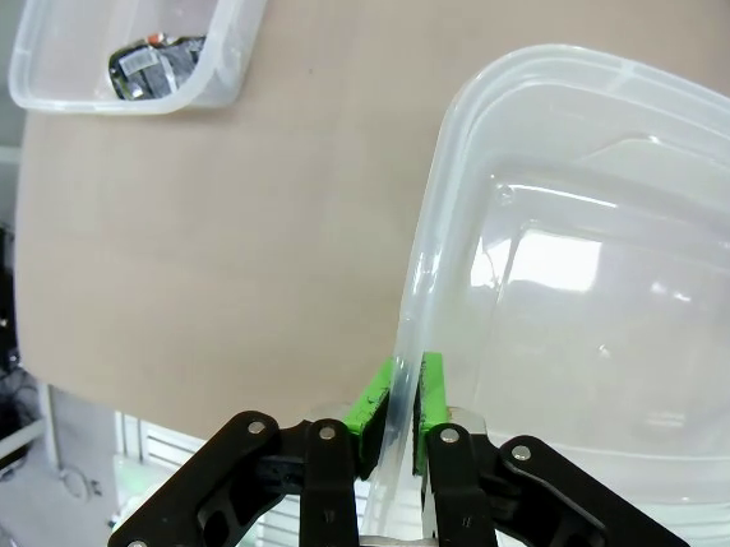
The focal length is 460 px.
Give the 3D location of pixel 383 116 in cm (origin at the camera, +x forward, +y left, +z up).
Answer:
(33.9, -1.4, 12.0)

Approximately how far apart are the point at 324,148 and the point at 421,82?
0.091m

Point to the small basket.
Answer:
(229,59)

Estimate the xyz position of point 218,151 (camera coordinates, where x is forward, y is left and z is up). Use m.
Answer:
(0.363, 0.122, 0.101)

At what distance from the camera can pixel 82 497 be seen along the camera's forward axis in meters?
1.568

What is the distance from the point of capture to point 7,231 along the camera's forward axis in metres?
1.354

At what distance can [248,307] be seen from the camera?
0.378 meters

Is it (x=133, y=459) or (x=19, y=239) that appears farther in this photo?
(x=133, y=459)

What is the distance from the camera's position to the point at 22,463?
56.55 inches

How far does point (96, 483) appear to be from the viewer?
1540 millimetres

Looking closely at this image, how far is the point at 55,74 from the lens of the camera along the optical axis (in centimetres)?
37.1

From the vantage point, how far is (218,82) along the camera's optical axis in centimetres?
33.4

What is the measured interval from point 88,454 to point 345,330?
5.655ft

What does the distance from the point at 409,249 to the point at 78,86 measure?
1.195 feet

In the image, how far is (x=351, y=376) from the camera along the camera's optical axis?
14.65 inches

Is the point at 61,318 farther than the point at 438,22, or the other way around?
the point at 61,318

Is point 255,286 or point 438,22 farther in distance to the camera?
point 255,286

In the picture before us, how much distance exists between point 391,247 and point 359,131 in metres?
0.093
